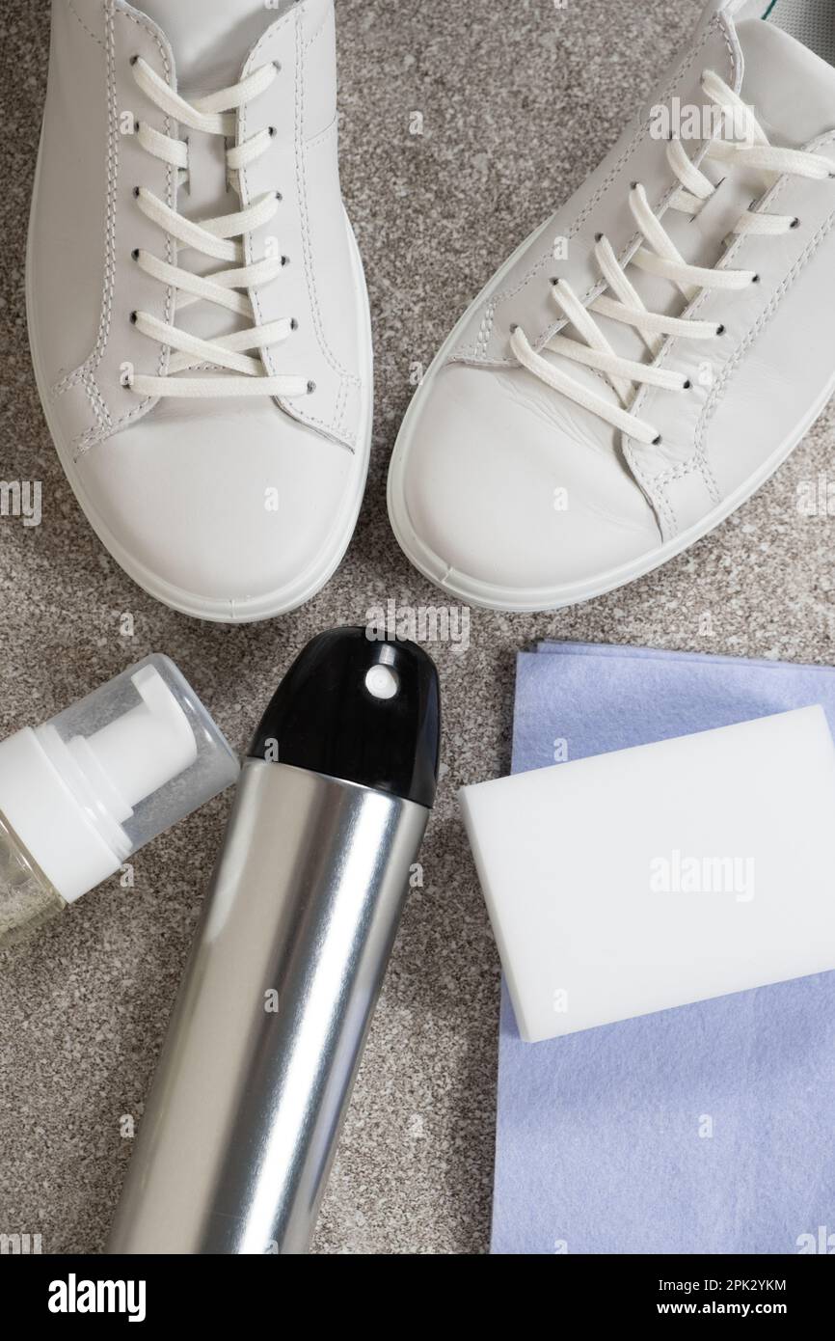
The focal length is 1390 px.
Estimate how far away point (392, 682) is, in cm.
40.1
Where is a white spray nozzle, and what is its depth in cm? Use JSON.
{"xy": [138, 747], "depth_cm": 39.5}
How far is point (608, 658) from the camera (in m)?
0.465
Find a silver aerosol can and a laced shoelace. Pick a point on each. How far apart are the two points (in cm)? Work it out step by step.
Silver aerosol can: at (289, 956), depth ≈ 39.7 cm
Laced shoelace: at (215, 247), depth ≈ 40.7 cm
Difference across the image ≈ 20.6 cm
Depth difference = 40.7 - 39.7 = 1.0 cm
Distance = √(difference across the image² + depth difference²) = √(20.6² + 1.0²) = 20.6 cm
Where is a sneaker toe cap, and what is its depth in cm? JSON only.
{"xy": [514, 490], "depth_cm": 42.1}
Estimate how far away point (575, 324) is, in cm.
42.3
